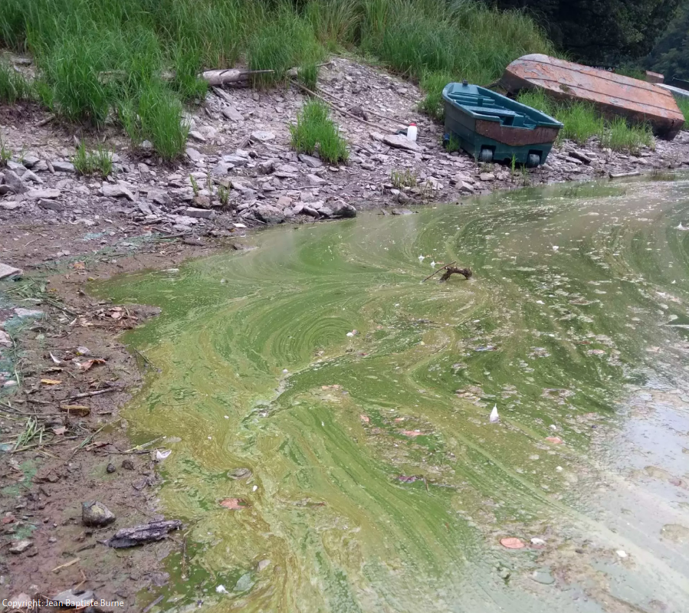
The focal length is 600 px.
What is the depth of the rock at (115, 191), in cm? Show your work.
Edge pixels: (99, 190), (134, 195)
Actual span ≈ 23.8 cm
Apparent span = √((134 − 99)² + (195 − 190)²) = 35 px
Distance = focal length × actual span ÷ apparent span = 600 × 23.8 ÷ 35 = 408.0 cm
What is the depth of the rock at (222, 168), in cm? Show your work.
Edge pixels: (213, 168), (232, 168)
Actual span ≈ 15.5 cm
Apparent span = 232 − 213 = 19 px
Distance = focal length × actual span ÷ apparent span = 600 × 15.5 ÷ 19 = 489.5 cm
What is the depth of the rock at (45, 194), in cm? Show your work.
Edge pixels: (24, 195), (61, 193)
Actual span ≈ 23.4 cm
Apparent span = √((61 − 24)² + (195 − 193)²) = 37 px
Distance = focal length × actual span ÷ apparent span = 600 × 23.4 ÷ 37 = 379.5 cm
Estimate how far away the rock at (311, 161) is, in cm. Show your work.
Edge pixels: (298, 157), (322, 163)
Actual span ≈ 21.5 cm
Apparent span = √((322 − 298)² + (163 − 157)²) = 25 px
Distance = focal length × actual span ÷ apparent span = 600 × 21.5 ÷ 25 = 516.0 cm
